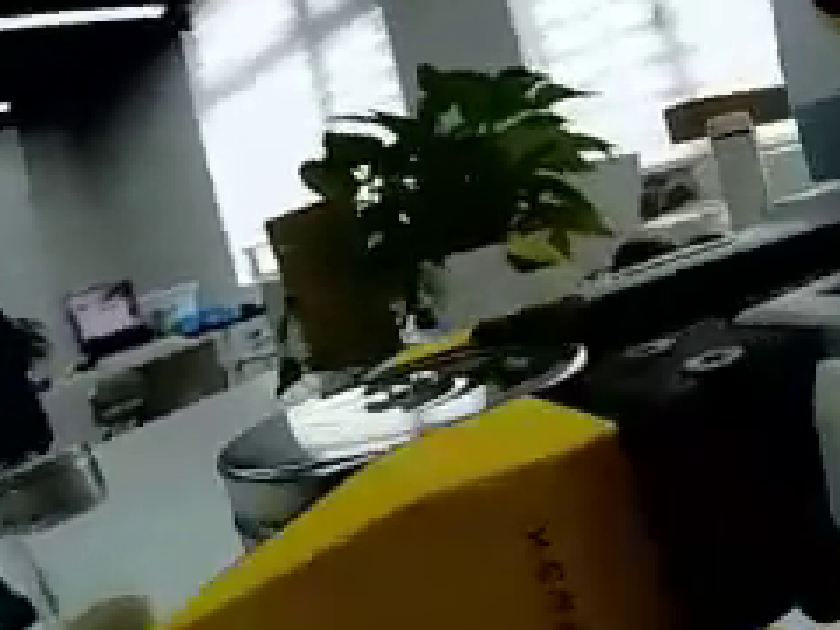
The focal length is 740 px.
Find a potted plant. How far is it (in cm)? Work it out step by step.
Pixel: (435, 183)
Endpoints: (360, 245), (563, 120)
Apparent size = √((563 - 360)² + (245 - 120)²) = 238 px
Real size ≈ 30.4 cm
Depth = focal length · real size / apparent size = 740 · 30.4 / 238 = 94.5 cm
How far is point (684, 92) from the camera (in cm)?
235.1
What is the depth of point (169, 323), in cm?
337.3
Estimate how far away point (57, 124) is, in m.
4.667
